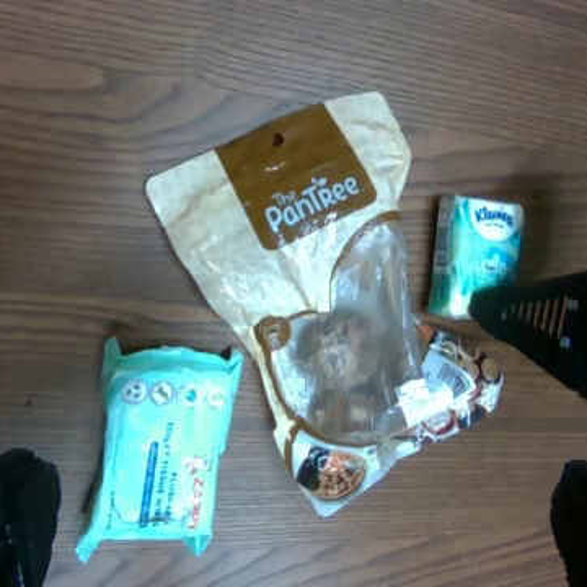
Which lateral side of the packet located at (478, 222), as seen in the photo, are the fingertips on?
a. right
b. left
b
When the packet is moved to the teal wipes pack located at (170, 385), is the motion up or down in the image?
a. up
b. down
b
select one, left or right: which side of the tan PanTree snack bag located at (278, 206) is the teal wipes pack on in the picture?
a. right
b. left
b
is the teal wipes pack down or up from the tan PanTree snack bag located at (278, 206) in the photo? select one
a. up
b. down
b
